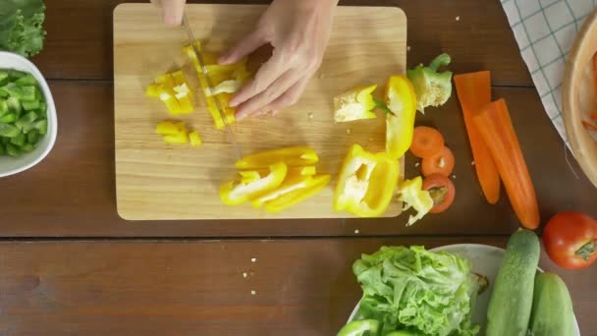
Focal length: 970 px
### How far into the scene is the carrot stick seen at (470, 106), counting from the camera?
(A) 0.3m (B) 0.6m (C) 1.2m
(C)

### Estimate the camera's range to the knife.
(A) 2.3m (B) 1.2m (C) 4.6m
(B)

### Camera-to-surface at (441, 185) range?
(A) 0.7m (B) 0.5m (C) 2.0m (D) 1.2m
(D)

